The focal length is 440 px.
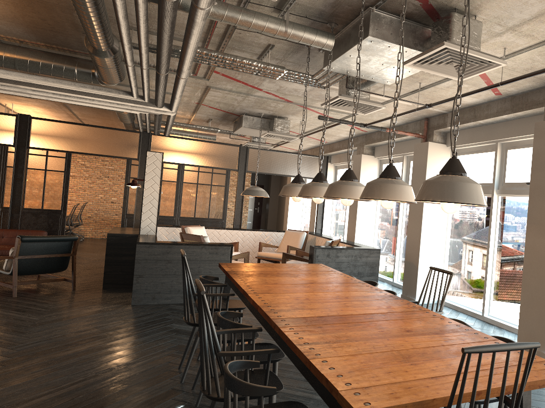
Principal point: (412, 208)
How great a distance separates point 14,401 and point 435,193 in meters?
3.27

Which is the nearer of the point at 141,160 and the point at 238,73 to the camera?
the point at 238,73

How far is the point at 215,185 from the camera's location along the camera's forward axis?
11013 mm

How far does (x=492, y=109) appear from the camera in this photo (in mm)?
6086

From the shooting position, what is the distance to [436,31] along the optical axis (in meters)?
3.56

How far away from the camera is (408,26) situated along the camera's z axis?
12.1ft

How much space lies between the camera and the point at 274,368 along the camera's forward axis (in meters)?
2.93

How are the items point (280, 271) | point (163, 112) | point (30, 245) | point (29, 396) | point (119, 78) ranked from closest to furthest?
point (29, 396)
point (280, 271)
point (119, 78)
point (30, 245)
point (163, 112)

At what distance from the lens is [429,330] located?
8.82ft

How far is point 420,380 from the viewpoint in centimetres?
189

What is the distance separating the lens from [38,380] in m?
3.36

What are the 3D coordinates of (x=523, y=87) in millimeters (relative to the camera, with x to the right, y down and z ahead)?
(1334, -1456, 5337)

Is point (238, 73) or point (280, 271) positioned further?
point (238, 73)

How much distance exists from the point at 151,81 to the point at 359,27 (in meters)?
4.67

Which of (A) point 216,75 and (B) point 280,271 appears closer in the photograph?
(B) point 280,271

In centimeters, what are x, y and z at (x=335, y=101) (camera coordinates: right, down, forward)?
(-96, -131, 544)

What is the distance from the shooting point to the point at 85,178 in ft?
41.6

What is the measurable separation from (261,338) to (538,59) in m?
4.09

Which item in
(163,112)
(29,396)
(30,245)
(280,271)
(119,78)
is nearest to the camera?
(29,396)

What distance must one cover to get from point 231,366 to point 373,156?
26.2 ft

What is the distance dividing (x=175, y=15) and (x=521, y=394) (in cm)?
322

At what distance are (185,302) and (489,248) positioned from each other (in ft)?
13.5

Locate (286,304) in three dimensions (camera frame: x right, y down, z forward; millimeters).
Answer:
(-878, 669, 3072)
